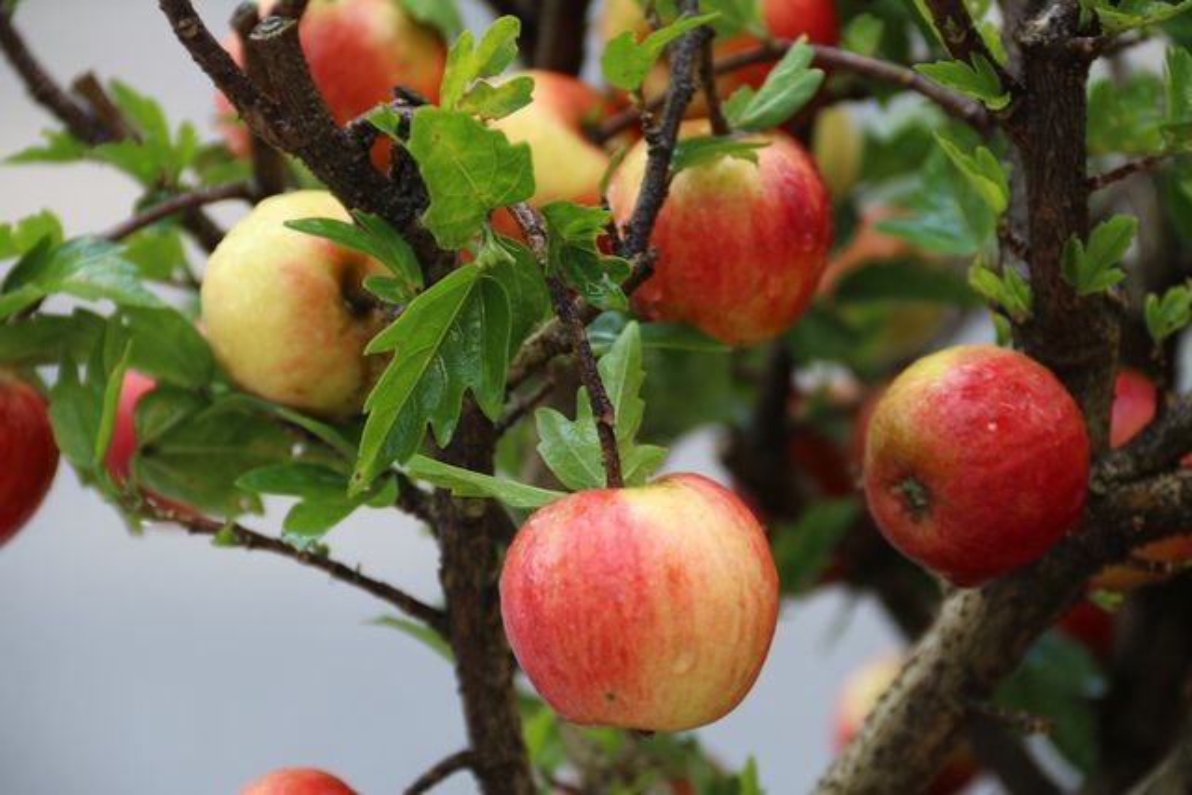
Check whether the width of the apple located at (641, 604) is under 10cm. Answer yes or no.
Yes
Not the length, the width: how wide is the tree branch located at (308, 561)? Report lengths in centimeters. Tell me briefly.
Side to side, the width of the tree branch located at (308, 561) is about 0.4cm.
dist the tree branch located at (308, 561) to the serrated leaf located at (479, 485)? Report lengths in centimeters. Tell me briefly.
Straight-line distance, the tree branch located at (308, 561) to the serrated leaf located at (479, 485): 11.7cm.
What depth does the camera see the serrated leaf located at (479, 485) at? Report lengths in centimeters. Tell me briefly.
The serrated leaf located at (479, 485) sits 68.0cm from the camera.
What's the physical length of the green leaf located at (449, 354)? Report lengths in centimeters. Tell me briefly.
Measured end to end, the green leaf located at (449, 354) is approximately 7.5cm.
